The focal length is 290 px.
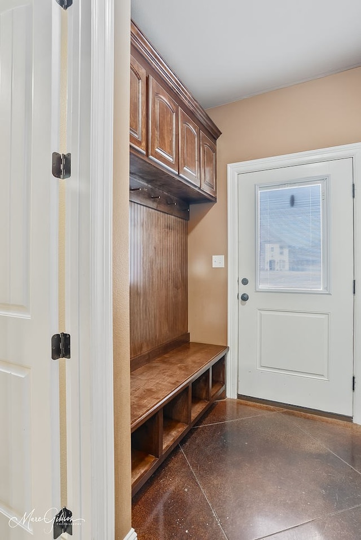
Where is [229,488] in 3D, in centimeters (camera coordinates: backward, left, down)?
(-156, -26, 116)

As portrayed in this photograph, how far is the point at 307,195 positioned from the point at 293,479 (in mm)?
1990

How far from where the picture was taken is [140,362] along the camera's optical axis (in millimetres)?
2189

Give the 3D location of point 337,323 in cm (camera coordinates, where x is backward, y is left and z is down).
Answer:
(-234, -125, 43)

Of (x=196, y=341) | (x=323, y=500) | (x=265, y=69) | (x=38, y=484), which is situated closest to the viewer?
(x=38, y=484)

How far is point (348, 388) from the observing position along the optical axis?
2.31m

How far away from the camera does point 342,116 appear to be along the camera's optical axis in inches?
91.9

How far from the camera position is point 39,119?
1.04 m

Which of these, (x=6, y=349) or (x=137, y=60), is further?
(x=137, y=60)

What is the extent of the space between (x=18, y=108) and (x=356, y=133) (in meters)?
2.35

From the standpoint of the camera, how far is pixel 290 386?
2490 millimetres

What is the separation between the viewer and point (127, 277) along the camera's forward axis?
1.20 m

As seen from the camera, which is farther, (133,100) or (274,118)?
(274,118)

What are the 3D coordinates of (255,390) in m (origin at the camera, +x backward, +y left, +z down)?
(-2.62, -0.67, 1.07)

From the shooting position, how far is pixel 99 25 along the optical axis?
1.01 meters

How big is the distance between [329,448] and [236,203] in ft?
6.53

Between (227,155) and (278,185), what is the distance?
1.91ft

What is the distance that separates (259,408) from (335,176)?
6.57 ft

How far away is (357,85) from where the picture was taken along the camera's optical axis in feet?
7.48

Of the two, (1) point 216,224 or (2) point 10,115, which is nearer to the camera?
(2) point 10,115

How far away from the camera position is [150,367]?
7.14 feet

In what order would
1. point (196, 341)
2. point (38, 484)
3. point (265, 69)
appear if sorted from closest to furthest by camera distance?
point (38, 484)
point (265, 69)
point (196, 341)

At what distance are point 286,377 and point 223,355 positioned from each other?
55 centimetres
